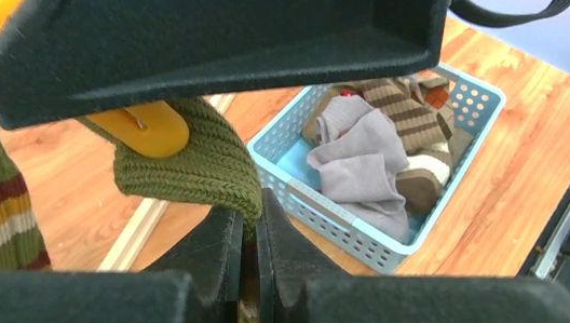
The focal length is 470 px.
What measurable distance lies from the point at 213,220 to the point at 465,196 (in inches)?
22.11

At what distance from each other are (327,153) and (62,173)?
33.4cm

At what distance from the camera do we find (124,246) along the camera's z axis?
51.4 centimetres

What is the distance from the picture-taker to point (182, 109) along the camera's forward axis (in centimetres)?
11.4

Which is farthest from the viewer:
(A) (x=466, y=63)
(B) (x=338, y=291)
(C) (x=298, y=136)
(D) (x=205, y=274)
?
(A) (x=466, y=63)

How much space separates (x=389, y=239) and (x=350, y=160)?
4.43 inches

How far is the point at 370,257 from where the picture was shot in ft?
1.685

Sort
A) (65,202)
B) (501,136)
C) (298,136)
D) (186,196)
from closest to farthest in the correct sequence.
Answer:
1. (186,196)
2. (65,202)
3. (298,136)
4. (501,136)

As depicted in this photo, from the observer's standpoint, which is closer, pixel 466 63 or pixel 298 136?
pixel 298 136

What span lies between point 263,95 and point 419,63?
1.997 feet

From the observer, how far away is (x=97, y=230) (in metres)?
0.532

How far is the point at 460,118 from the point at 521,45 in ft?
1.132

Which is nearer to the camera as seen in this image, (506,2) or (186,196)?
(186,196)

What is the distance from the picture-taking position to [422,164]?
0.558 m

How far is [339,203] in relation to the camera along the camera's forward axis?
535mm

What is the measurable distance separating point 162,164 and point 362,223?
38.1cm

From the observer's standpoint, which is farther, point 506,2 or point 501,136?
point 506,2

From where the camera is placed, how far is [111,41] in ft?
0.253

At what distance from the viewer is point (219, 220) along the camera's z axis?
0.354 feet

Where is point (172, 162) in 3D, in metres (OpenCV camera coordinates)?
(-0.028, 0.000, 0.113)

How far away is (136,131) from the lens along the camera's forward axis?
0.106 meters

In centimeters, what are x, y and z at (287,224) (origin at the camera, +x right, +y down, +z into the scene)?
(0.0, 1.4, 10.8)

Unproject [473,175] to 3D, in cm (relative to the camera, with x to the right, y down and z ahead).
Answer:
(24.8, 1.8, 63.4)
